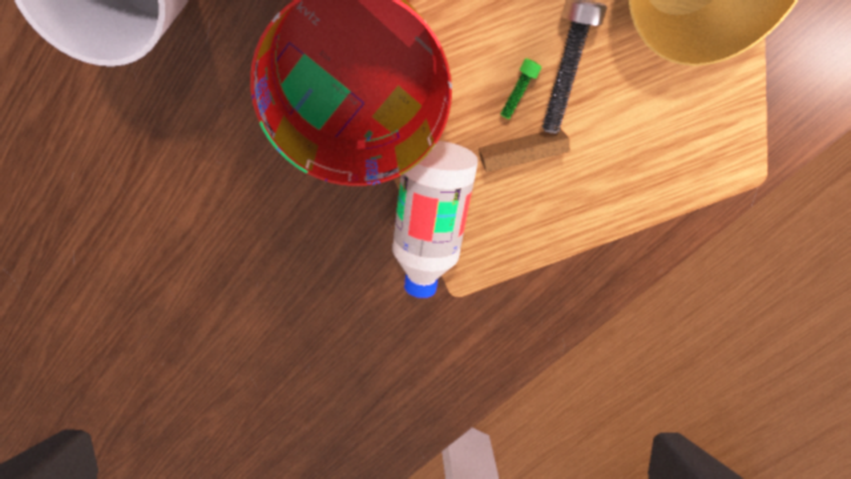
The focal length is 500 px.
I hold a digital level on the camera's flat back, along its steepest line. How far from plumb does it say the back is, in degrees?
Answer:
57 deg
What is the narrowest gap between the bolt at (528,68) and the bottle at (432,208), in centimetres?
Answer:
3.8 centimetres
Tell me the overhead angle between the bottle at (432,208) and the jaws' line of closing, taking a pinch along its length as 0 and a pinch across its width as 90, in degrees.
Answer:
83 deg
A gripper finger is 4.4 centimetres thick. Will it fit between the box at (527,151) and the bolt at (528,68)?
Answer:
no
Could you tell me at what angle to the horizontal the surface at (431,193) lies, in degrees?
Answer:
15 deg
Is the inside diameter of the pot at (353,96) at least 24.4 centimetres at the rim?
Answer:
no
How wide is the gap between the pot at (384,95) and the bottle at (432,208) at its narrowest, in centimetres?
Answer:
0.7 centimetres
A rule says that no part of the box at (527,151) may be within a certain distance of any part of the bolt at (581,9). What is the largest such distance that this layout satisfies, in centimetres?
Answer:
0.4 centimetres
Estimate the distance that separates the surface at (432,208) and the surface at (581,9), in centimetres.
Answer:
17.7 centimetres
